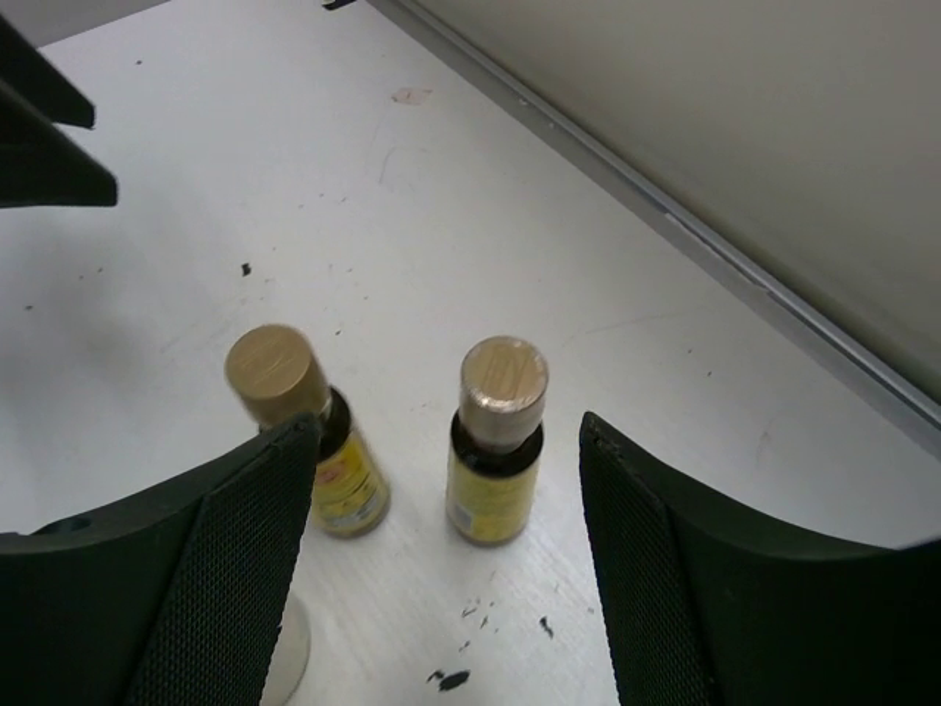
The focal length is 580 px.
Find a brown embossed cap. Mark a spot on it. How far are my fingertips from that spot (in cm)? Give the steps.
Where the fingertips would meet: at (446, 425), depth: about 14.9 cm
Brown embossed cap: at (272, 368), depth: about 18.3 cm
Ahead = object depth - fingertip depth = 18.3 - 14.9 = 3.4 cm
Right of the fingertips: about -5.7 cm
Down from the fingertips: about -1.4 cm
Total distance = sqrt(ahead^2 + right^2 + down^2) = sqrt(3.4^2 + (-5.7)^2 + (-1.4)^2) = 6.8 cm
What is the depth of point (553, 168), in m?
0.441
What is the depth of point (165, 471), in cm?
32.2
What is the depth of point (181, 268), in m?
0.394
